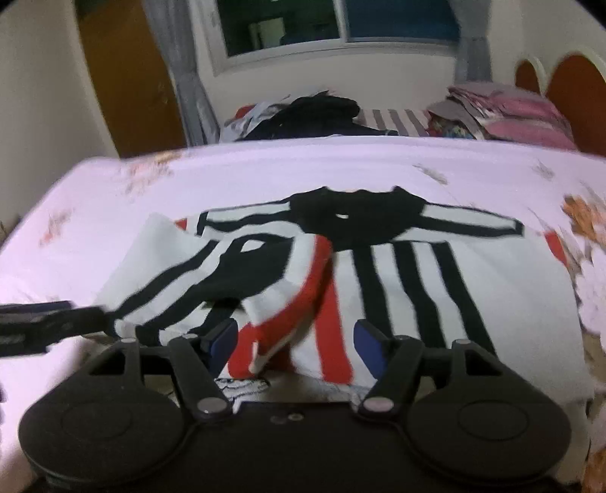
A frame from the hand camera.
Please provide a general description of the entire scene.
A garment with black, white and red stripes lies partly folded on a pale floral bedsheet, with parts of a black gripper visible in the foreground. Behind it are piles of fabric, a window with grey curtains and a brown door.
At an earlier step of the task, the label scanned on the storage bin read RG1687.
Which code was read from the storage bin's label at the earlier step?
RG1687
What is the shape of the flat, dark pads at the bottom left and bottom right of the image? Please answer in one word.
Round
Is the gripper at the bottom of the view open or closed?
It appears to be open.
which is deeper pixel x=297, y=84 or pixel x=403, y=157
pixel x=297, y=84
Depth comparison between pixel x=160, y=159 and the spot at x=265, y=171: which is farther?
pixel x=160, y=159
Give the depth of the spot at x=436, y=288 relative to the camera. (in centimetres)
20.6
